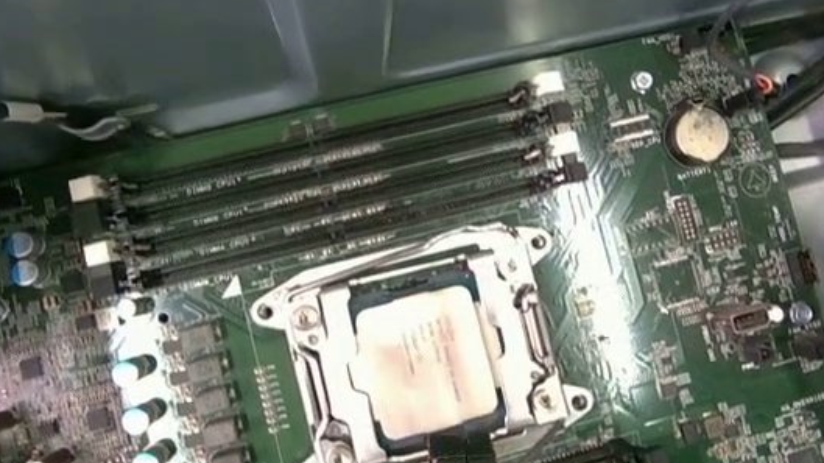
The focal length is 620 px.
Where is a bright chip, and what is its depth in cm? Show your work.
Location: (421, 367)
Edges: (354, 381), (485, 347)
Size in pixels = sqrt((485 - 354)^2 + (381 - 347)^2) = 135 px
Real size ≈ 4.3 cm
Distance = focal length * real size / size in pixels = 620 * 4.3 / 135 = 19.7 cm
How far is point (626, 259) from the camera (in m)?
0.216
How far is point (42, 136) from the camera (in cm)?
17.7
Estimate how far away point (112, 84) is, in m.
0.159
